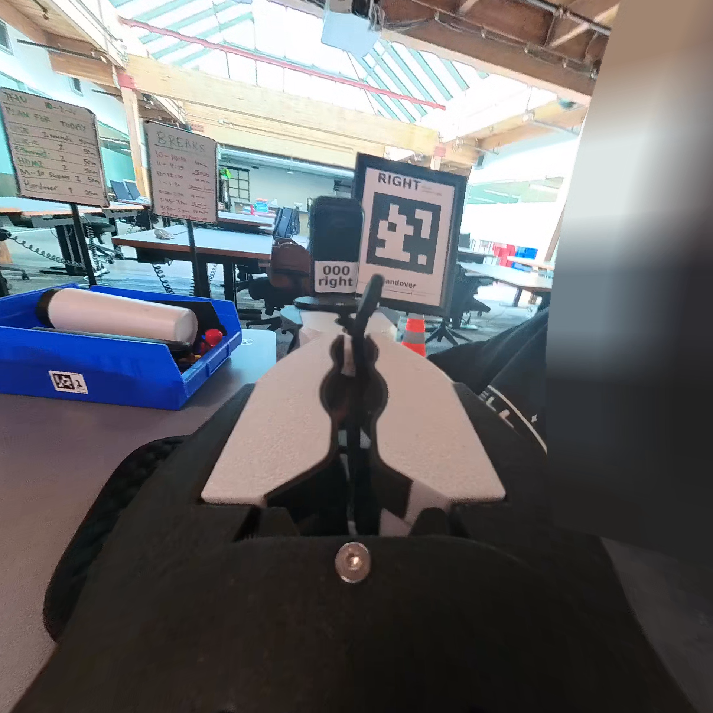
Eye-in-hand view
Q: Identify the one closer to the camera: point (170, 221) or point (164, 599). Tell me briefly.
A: point (164, 599)
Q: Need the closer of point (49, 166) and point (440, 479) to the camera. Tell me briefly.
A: Looks like point (440, 479).
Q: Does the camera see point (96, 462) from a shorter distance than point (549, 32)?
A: Yes.
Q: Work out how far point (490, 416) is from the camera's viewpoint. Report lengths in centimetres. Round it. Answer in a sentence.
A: The camera is 8 cm from point (490, 416).
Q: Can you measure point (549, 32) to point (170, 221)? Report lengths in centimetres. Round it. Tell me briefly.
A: Roughly 522 cm.
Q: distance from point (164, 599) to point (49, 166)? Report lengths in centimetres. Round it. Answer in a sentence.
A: They're about 166 cm apart.
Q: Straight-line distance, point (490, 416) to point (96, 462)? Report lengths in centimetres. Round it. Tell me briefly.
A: Just about 40 cm.
